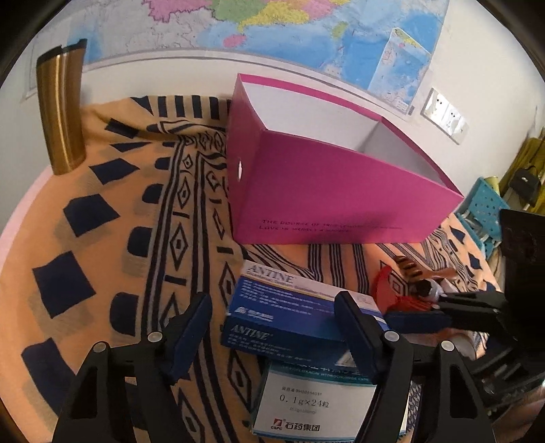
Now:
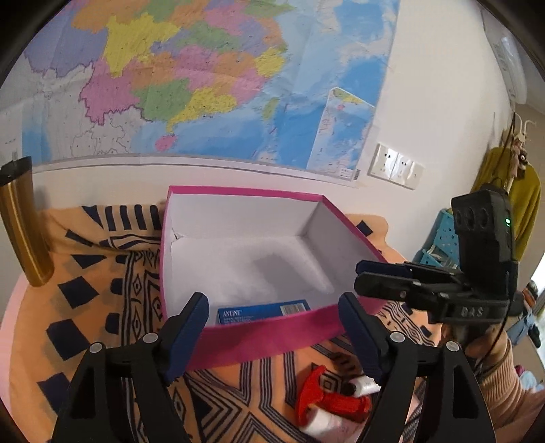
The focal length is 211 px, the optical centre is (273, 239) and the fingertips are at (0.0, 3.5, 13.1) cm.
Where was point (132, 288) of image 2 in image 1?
[181, 164]
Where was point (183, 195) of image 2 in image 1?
[253, 84]
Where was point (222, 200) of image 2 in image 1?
[290, 96]
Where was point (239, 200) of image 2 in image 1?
[307, 100]
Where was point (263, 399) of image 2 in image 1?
[335, 283]
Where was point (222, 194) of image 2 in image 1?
[291, 90]
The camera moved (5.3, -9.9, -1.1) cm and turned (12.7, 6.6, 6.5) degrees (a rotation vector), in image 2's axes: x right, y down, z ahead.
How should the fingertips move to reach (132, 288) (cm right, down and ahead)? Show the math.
Same point in image 1: (181, 164)
Lens distortion: too large to triangulate
Depth by eye ≈ 25.1 cm
Right of the camera ≈ -20.6 cm
Down from the camera ≈ 7.1 cm
From the fingertips = (right, down, depth) − fingertips = (-20.6, 7.1, 25.1) − (0.0, 3.5, 13.1) = (-20.6, 3.6, 12.0) cm
Is that point where the fingertips would close? no
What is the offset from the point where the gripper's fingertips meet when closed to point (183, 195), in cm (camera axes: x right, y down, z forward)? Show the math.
Same point in image 1: (253, 84)
Lens distortion: too large to triangulate
Depth by eye ≈ 30.7 cm
Right of the camera ≈ -14.2 cm
Down from the camera ≈ -7.0 cm
From the fingertips = (right, down, depth) − fingertips = (-14.2, -7.0, 30.7) − (0.0, 3.5, 13.1) = (-14.2, -10.5, 17.6) cm
Is that point where the fingertips would close? no
